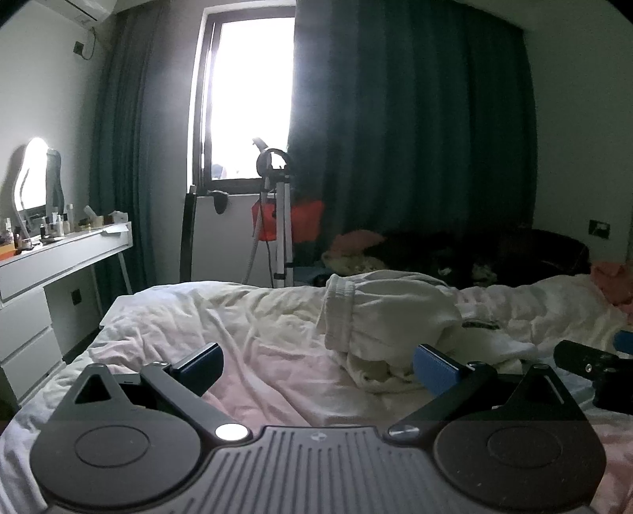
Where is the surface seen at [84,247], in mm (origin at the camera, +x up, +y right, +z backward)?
(126, -1194, -1125)

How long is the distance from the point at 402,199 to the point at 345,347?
4.678 ft

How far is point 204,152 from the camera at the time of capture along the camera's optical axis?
1.70 meters

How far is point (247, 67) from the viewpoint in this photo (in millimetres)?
1508

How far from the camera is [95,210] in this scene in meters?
1.52

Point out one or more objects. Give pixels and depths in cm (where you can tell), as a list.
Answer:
- crumpled white garment [387,316]: 41.3 cm
- white dressing table [59,261]
- tripod stand [281,222]: 128.3 cm
- red bag [304,222]: 144.7 cm

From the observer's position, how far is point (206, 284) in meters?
0.73

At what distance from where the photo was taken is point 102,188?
1.50 metres

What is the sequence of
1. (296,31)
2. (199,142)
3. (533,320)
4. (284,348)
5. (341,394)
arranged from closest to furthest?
(341,394), (284,348), (533,320), (296,31), (199,142)

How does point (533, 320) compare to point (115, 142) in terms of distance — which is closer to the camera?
point (533, 320)

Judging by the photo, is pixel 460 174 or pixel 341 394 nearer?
pixel 341 394

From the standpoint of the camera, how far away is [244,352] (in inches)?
19.72

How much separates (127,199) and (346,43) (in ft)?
5.61

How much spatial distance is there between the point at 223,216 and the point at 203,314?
4.230 feet

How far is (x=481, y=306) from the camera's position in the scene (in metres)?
0.71

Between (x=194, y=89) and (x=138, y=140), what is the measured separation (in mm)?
483

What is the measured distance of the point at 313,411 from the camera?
0.37 meters

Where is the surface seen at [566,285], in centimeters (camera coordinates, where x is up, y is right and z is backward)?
(-4.6, 87.3, -79.1)
